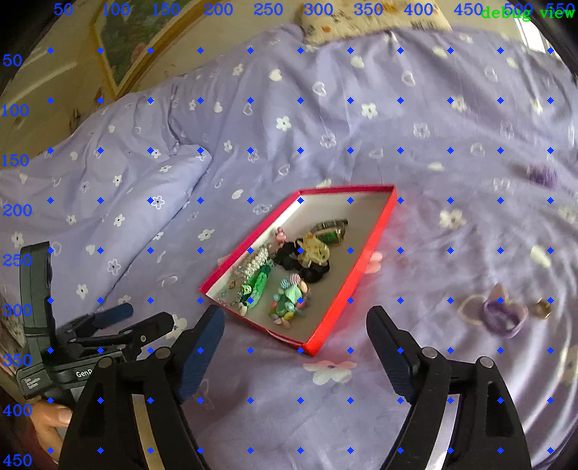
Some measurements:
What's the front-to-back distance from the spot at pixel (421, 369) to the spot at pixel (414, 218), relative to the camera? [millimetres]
224 mm
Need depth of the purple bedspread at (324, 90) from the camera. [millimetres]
470 mm
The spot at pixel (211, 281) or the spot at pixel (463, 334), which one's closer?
the spot at pixel (463, 334)
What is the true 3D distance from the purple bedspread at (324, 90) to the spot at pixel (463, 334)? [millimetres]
589 mm
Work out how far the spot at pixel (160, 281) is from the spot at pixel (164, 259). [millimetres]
87 mm
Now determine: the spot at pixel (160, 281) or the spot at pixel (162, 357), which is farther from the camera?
the spot at pixel (160, 281)
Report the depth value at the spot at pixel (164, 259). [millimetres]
468 mm
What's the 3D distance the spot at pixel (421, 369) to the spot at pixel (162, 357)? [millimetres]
99 mm
